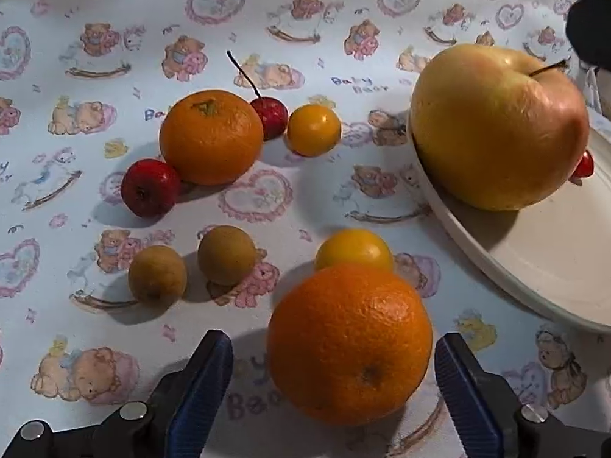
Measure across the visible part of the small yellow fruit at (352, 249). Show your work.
Physical size ~ 2.7 cm
Edges: (319, 249), (389, 249)
Size in the image = 389 - 319 = 70 px
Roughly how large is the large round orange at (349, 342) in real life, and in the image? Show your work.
Physical size ~ 4.7 cm
Edges: (300, 409), (399, 277)
Size in the image = sqrt((399 - 300)**2 + (409 - 277)**2) = 165 px
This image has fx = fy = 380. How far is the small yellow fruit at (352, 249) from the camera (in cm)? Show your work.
Depth = focal length * physical size / size in the image = 380 * 2.7 / 70 = 14.7 cm
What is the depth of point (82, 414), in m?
0.106
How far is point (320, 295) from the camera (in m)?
0.099
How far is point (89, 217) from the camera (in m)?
0.159
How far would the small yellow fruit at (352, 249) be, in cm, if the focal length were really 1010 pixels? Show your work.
Depth = focal length * physical size / size in the image = 1010 * 2.7 / 70 = 39.0 cm
